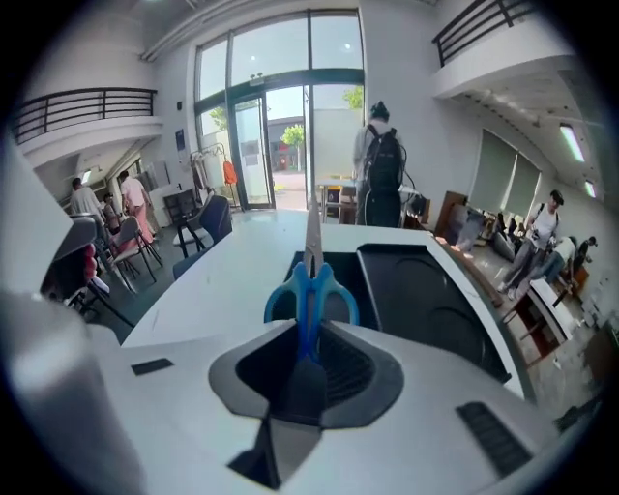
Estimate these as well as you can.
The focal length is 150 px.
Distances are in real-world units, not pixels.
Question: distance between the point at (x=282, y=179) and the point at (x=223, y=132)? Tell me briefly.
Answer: ~1.67 meters

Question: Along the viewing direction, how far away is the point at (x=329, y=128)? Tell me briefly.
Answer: About 2.25 meters from the camera.

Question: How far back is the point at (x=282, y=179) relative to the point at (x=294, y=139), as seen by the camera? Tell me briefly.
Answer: About 0.46 meters further away.

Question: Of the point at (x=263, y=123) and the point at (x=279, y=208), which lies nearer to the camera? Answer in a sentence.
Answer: The point at (x=263, y=123) is closest.

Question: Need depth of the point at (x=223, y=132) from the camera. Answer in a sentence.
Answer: The camera is 2.31 meters from the point at (x=223, y=132).

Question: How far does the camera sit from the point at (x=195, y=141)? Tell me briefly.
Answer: 2.29 meters or so.

